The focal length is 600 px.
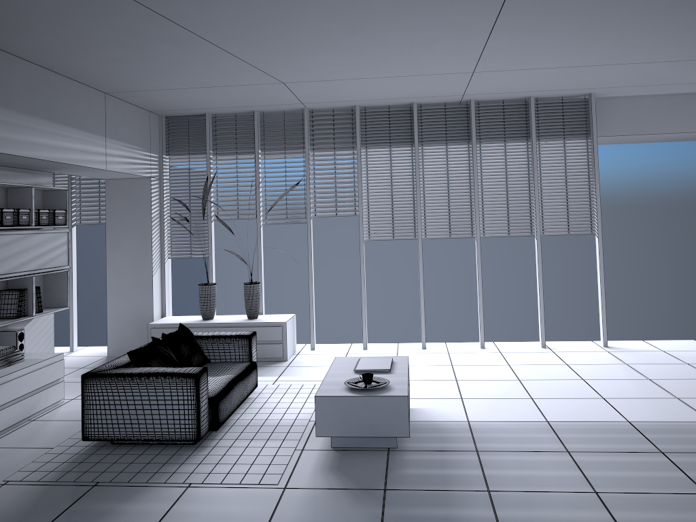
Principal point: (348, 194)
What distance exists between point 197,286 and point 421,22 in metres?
16.6

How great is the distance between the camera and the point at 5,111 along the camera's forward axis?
4824mm

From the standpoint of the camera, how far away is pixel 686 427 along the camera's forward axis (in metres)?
4.40

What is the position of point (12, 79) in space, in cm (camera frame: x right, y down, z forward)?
(-276, -95, 493)

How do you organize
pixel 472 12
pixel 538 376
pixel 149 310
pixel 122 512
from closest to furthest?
pixel 122 512
pixel 472 12
pixel 538 376
pixel 149 310

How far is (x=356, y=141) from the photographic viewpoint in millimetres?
7540

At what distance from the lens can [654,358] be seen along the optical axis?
6.51 meters

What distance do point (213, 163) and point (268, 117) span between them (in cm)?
95

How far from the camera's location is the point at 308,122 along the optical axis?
7.68 meters

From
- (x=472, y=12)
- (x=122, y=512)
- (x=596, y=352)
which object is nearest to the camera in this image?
(x=122, y=512)

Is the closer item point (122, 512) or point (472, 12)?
point (122, 512)

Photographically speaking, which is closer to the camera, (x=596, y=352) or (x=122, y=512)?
(x=122, y=512)

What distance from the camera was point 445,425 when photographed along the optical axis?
4607 millimetres

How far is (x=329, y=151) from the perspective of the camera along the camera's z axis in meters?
8.26

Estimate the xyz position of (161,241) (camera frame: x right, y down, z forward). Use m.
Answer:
(-2.41, 0.61, 7.74)

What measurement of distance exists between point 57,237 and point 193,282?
44.7 ft

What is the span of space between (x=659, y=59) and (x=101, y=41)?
505cm

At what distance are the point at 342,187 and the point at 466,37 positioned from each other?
3196 mm

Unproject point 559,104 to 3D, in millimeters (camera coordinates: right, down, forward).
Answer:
(2615, -1116, 7423)

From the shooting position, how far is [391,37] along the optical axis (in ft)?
15.7

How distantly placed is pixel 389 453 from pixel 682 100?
5.93 meters

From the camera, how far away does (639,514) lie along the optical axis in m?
3.16

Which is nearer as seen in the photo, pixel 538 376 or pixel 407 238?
pixel 538 376
